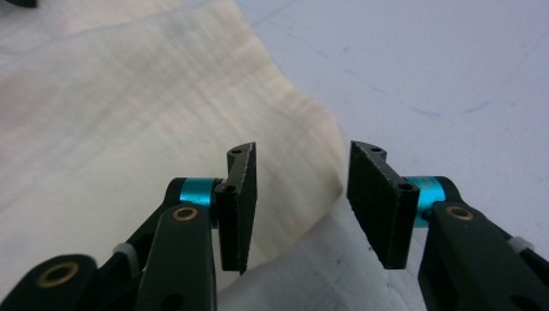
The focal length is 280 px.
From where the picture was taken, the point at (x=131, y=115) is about 5.8 inches away.
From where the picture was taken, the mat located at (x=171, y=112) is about 5.7 inches away.
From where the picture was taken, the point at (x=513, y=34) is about 6.3 inches away.
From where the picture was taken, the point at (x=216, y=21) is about 7.1 inches away.
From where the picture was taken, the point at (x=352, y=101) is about 5.6 inches away.
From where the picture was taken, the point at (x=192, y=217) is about 2.6 inches away.
